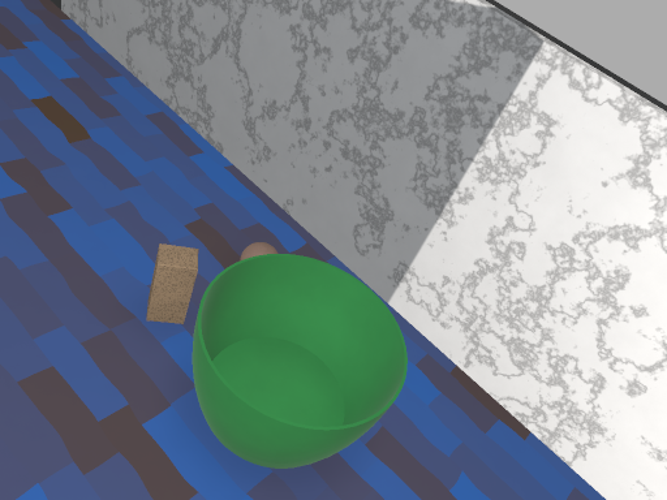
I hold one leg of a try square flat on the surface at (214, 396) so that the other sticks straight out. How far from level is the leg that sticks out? about 6°
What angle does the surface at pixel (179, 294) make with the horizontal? about 90°
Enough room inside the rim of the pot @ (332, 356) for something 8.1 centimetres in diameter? yes
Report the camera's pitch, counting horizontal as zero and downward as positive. about 39°
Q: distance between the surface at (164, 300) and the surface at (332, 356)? about 17.0 centimetres
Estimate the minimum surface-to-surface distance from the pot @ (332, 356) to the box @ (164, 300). about 2.7 centimetres
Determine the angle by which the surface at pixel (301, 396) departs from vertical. about 90°
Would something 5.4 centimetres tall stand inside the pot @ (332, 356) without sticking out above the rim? yes
